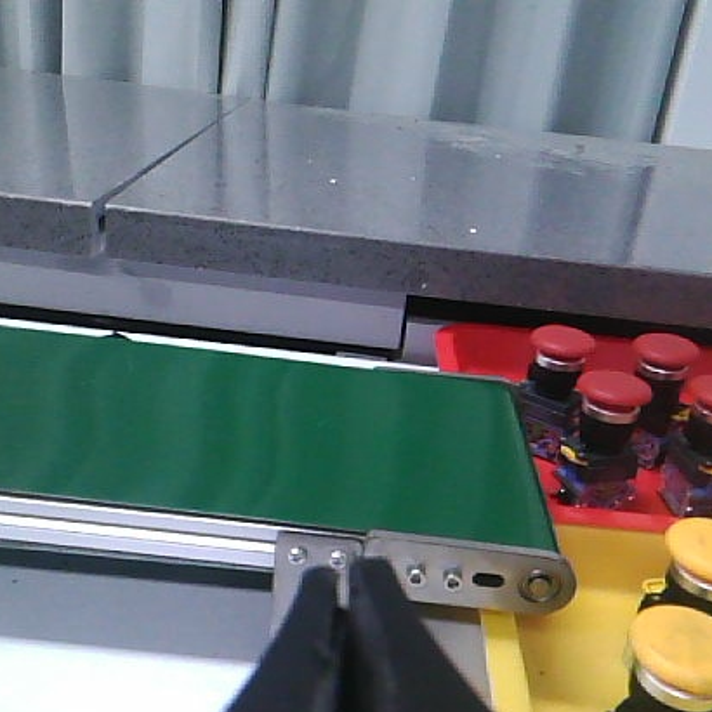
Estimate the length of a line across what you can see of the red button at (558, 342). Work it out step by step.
True span ≈ 3.6 cm
Endpoints: (534, 342), (594, 342)
Span in the image = 594 − 534 = 60 px
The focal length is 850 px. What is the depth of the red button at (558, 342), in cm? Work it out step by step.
Distance = focal length × true span / span in the image = 850 × 3.6 / 60 = 51.0 cm
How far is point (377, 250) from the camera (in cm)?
59.6
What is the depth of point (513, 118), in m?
1.204
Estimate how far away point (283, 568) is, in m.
0.329
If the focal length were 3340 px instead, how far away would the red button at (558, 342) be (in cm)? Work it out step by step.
Distance = focal length × true span / span in the image = 3340 × 3.6 / 60 = 200.4 cm
